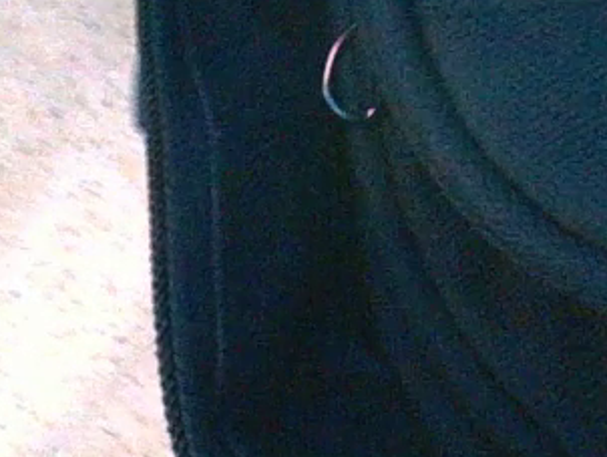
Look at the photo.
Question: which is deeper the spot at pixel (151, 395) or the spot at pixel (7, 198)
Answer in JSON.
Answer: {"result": "spot at pixel (7, 198)"}

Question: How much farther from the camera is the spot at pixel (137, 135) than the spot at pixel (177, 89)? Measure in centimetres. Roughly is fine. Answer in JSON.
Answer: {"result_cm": 14}

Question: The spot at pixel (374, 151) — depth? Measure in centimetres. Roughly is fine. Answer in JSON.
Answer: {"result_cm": 16}

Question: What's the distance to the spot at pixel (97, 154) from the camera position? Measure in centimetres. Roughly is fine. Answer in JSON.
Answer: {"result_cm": 30}

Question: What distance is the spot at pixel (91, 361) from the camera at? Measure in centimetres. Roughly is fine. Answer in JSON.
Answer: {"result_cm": 29}

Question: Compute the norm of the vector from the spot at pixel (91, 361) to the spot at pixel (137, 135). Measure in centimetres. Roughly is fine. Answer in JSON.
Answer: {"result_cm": 9}

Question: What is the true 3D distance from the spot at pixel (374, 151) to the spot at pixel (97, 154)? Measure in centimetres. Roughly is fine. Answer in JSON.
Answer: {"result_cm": 16}

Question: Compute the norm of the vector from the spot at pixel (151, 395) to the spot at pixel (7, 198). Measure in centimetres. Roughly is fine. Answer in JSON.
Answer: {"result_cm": 13}

